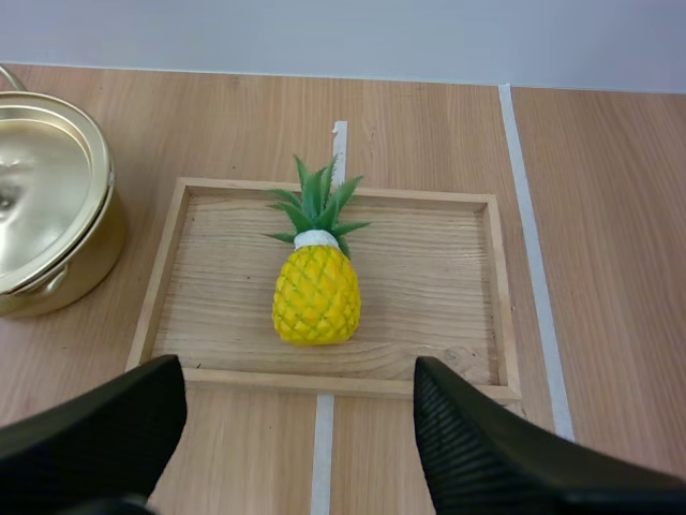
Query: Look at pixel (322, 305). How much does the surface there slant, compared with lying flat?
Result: 14°
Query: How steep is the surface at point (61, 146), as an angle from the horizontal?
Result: 10°
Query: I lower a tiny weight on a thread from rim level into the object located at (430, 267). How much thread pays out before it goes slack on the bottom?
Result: 0.6 inches
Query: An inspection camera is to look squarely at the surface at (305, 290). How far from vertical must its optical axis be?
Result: 15°
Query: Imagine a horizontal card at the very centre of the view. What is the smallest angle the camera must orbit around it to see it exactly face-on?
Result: 26°
